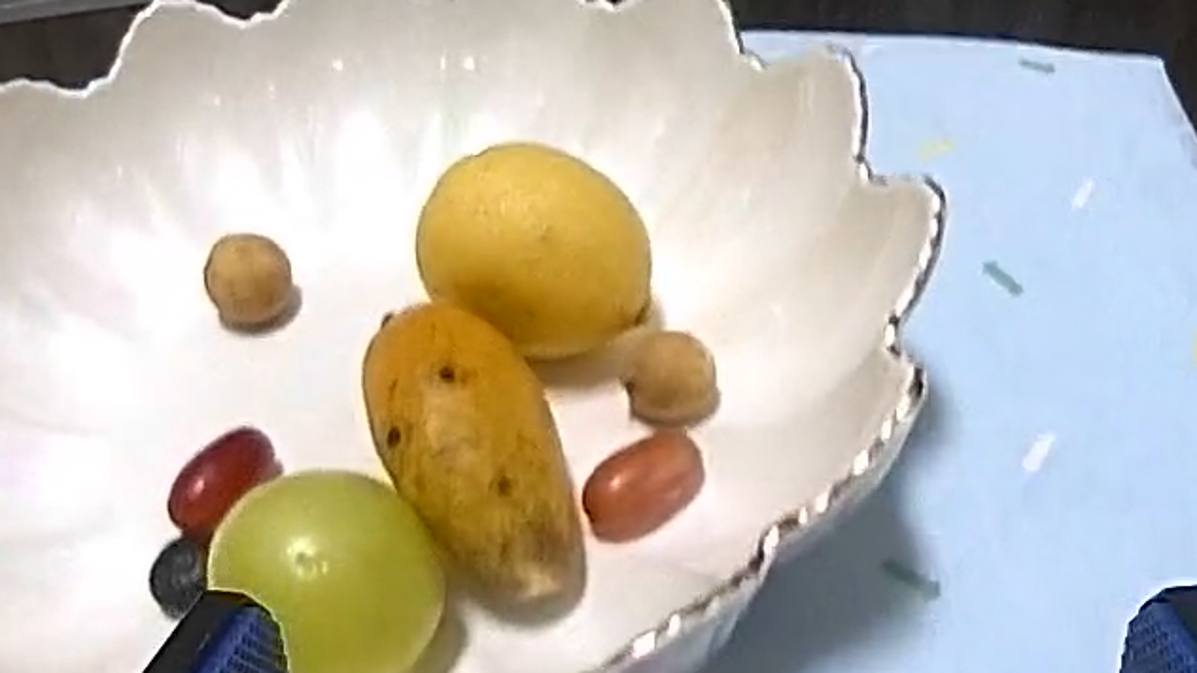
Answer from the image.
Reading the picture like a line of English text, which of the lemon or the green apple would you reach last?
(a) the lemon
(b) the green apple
a
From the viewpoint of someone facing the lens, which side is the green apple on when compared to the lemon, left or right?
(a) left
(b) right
b
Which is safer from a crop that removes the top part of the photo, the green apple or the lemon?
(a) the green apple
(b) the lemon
a
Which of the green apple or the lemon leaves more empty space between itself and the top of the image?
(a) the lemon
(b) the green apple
b
